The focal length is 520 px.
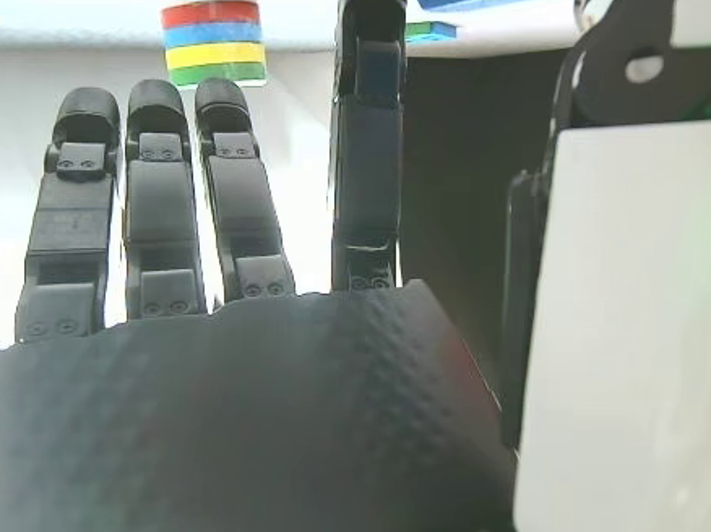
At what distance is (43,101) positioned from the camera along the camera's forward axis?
0.348 meters

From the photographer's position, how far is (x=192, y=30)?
0.255m

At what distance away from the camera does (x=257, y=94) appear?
1.464 feet

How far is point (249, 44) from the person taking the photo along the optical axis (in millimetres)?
269

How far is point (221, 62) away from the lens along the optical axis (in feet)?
0.856

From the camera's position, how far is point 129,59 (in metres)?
0.392
